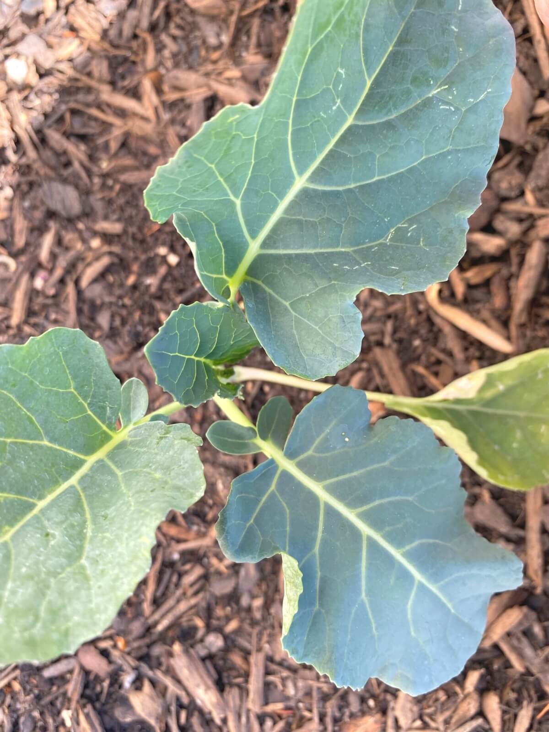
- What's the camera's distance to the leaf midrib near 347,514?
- 29.8 centimeters
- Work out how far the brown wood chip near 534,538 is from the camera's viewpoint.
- 35.5 centimeters
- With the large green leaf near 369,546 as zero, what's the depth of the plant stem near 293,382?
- 6.6 centimeters
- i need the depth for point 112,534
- 26.3 centimeters
